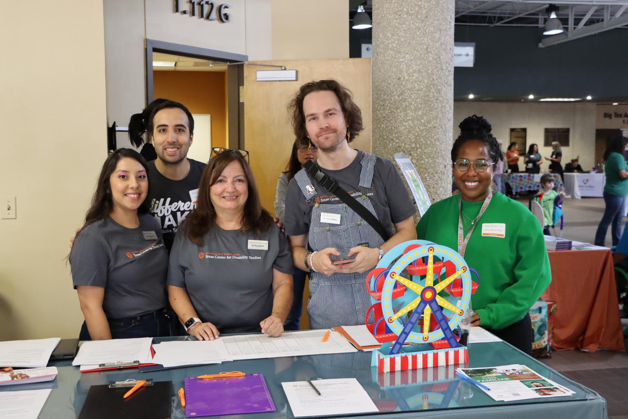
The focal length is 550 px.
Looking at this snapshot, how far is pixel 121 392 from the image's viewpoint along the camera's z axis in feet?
5.06

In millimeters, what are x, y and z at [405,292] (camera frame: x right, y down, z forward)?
(293, 267, 1772)

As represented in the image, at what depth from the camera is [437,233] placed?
2309mm

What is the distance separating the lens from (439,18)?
3.72 metres

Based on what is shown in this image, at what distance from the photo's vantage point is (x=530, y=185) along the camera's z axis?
14.3m

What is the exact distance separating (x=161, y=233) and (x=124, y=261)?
27 centimetres

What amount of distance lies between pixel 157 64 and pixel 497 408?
23.9ft

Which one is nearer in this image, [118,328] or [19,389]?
[19,389]

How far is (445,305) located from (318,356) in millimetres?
457

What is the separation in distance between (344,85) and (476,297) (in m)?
2.78

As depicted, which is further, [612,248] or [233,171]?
[612,248]

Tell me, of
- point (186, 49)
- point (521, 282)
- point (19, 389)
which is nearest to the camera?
point (19, 389)

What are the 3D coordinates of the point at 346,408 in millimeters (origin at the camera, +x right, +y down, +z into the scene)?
(85, 524, 1449)

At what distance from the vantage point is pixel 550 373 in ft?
5.65

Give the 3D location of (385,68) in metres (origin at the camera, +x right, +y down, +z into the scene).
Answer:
(0.50, -0.99, 3.86)

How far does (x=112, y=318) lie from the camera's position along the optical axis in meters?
2.26

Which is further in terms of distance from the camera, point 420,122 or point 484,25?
point 484,25

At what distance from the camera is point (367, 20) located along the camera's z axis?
13.4 m

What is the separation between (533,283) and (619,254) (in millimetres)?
2949

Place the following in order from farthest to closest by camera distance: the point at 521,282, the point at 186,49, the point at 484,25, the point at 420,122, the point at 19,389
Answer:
the point at 484,25
the point at 186,49
the point at 420,122
the point at 521,282
the point at 19,389

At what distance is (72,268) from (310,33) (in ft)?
13.0

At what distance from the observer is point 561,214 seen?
8336 mm

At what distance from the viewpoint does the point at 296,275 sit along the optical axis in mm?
3162
